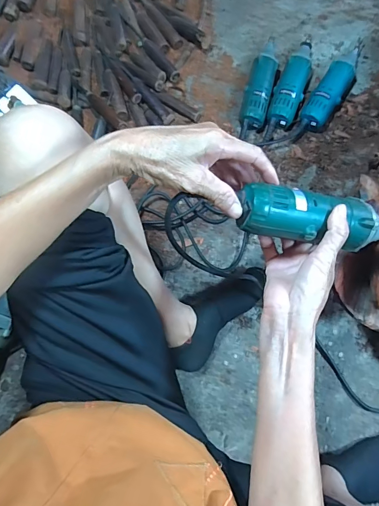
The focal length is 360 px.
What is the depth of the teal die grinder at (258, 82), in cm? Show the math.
Endpoints: (273, 38), (244, 140)
Real size ≈ 21.7 cm
Size in the image = sqrt((273 - 244)^2 + (140 - 38)^2) = 106 px
Distance = focal length * real size / size in the image = 360 * 21.7 / 106 = 73.7 cm
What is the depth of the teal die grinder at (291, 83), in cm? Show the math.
Endpoints: (308, 38), (270, 138)
Real size ≈ 22.0 cm
Size in the image = sqrt((308 - 270)^2 + (138 - 38)^2) = 107 px
Distance = focal length * real size / size in the image = 360 * 22.0 / 107 = 74.0 cm
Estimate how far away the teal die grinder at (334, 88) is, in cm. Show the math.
Endpoints: (360, 44), (304, 131)
Real size ≈ 21.2 cm
Size in the image = sqrt((360 - 304)^2 + (131 - 44)^2) = 103 px
Distance = focal length * real size / size in the image = 360 * 21.2 / 103 = 74.1 cm
